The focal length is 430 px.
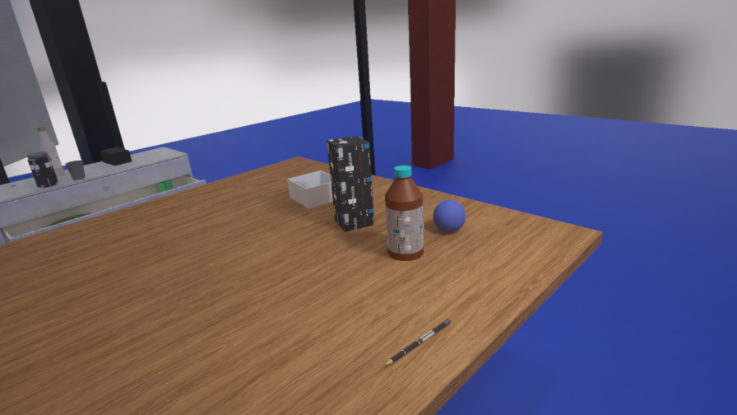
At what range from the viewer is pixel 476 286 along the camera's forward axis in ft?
2.34

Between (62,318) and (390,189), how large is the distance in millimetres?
579

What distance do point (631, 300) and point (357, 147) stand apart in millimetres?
1434

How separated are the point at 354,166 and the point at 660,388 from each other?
3.869 ft

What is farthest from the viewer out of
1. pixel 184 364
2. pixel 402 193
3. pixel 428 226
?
pixel 428 226

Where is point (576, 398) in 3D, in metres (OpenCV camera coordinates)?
(0.619, 0.568, 1.295)

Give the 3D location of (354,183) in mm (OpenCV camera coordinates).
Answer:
(-28, -51, 905)

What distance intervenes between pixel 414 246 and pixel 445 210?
120 millimetres

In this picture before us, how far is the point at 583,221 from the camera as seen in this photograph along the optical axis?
93.81 inches

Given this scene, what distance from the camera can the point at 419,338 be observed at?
592mm

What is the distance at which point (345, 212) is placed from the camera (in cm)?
92.0

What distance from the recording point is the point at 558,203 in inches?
103.65

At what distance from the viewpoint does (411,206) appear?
0.76 meters

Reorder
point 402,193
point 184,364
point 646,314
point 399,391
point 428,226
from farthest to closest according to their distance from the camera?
1. point 646,314
2. point 428,226
3. point 402,193
4. point 184,364
5. point 399,391

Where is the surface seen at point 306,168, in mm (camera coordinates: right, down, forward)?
(-198, -125, 1388)

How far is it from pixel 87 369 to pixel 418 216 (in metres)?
0.55

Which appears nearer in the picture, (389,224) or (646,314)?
(389,224)

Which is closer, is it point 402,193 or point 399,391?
point 399,391

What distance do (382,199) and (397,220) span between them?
0.32 m

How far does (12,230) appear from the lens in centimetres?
191.0

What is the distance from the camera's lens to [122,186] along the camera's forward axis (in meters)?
2.09

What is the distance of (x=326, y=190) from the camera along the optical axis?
1.08 m

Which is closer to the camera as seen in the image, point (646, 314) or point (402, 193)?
point (402, 193)
